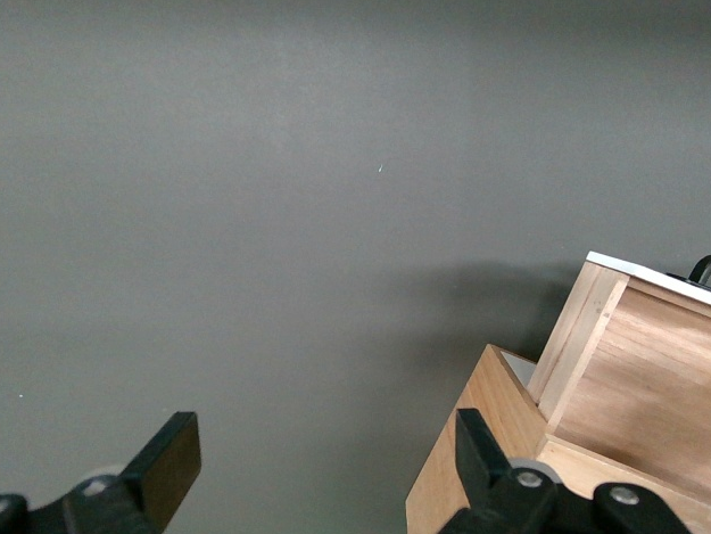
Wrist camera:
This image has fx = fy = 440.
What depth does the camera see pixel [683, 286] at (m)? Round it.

Pixel [683, 286] sits about 0.34 m away.

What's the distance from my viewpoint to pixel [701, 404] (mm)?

The camera is 424 mm from pixel [701, 404].

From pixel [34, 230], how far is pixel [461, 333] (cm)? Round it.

56 cm

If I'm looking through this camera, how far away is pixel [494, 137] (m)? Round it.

About 0.50 m.

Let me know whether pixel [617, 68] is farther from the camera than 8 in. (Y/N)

Y

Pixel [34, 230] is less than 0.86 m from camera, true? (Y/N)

Y

